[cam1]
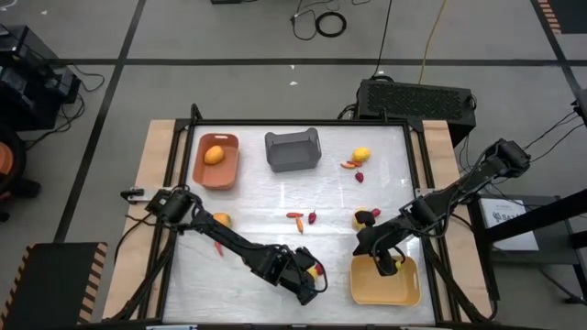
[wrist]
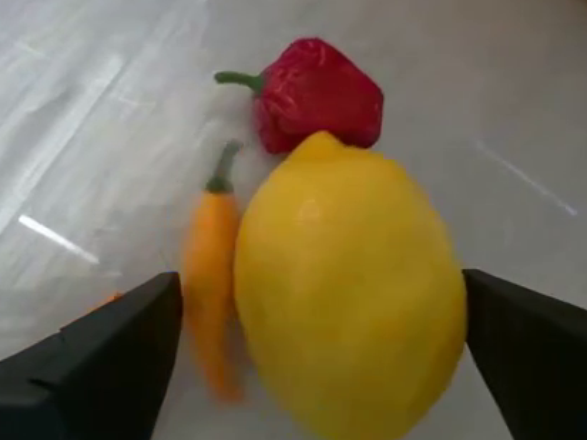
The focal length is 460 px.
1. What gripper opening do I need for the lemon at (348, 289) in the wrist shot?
2.1 inches
